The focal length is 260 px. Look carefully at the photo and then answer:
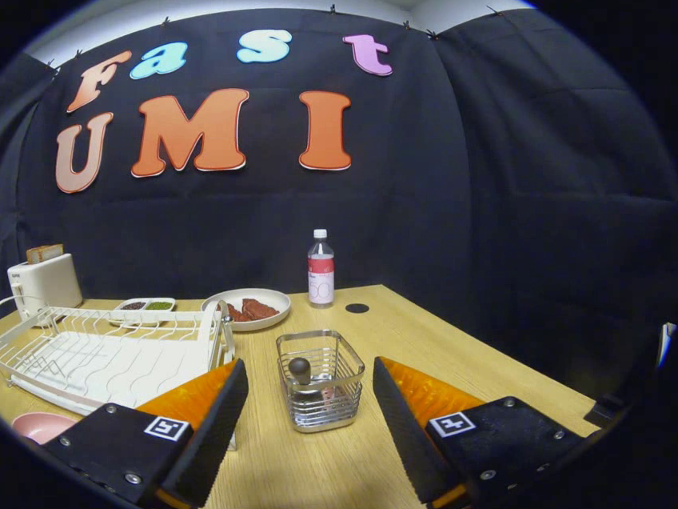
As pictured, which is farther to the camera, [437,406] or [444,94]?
[444,94]

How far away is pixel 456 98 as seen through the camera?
734 mm

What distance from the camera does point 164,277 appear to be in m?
0.614

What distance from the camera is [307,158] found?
26.56 inches

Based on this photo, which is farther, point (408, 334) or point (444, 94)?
point (444, 94)

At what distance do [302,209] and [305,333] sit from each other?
0.491 metres

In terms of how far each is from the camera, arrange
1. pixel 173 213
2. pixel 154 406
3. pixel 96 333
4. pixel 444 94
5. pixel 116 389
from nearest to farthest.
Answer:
pixel 154 406 < pixel 116 389 < pixel 96 333 < pixel 173 213 < pixel 444 94

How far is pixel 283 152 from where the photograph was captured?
65.3 cm

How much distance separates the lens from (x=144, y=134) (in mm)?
524

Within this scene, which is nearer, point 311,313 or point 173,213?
point 311,313

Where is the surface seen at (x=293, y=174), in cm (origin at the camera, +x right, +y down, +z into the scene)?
(-11.8, -24.8, 67.2)

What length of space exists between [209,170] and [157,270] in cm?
35.7

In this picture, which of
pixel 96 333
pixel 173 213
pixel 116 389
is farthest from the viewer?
pixel 173 213

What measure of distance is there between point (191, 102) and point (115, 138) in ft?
0.894

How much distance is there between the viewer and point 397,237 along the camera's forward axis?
0.781 metres

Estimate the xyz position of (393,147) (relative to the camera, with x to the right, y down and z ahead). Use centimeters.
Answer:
(17.8, -37.4, 73.7)

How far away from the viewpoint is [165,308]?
48.7 centimetres

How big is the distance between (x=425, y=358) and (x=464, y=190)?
2.295 ft

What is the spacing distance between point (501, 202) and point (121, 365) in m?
1.018

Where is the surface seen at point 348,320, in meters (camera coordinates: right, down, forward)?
(0.020, 0.148, 0.501)

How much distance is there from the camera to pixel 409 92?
720 mm

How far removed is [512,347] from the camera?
697mm

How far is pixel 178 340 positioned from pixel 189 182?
0.480 meters
